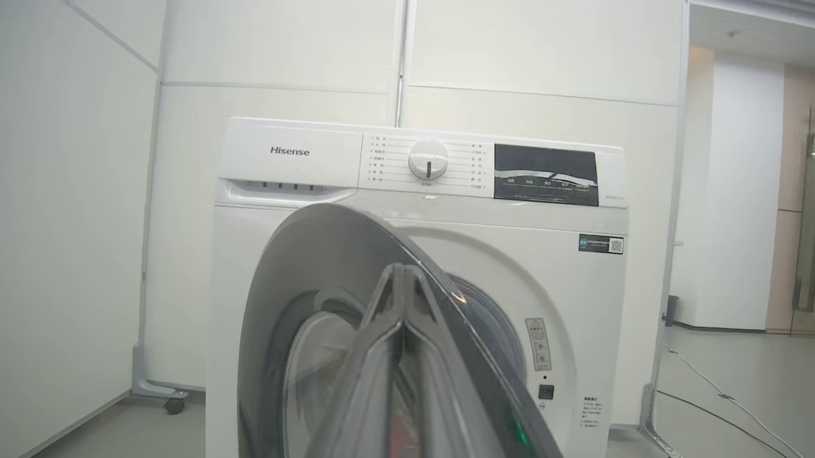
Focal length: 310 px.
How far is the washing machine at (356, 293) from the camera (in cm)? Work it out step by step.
Actual span: about 60.4 cm
Edges: (211, 287), (621, 305)
Span in the image = sqrt((621 - 211)^2 + (305 - 287)^2) = 410 px
Depth = focal length * actual span / span in the image = 310 * 60.4 / 410 = 45.7 cm
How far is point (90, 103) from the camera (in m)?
0.785
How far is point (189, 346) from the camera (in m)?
1.075
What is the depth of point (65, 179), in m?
0.756
